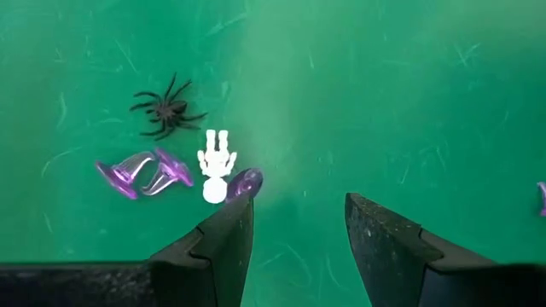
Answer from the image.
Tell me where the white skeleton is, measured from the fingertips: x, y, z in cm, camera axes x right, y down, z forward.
(-3.8, -1.7, 2.5)
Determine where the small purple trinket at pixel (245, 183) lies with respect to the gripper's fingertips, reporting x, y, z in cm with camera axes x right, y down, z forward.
(-2.5, -0.5, 3.3)
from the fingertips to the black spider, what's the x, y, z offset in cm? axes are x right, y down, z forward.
(-6.4, -4.3, 2.8)
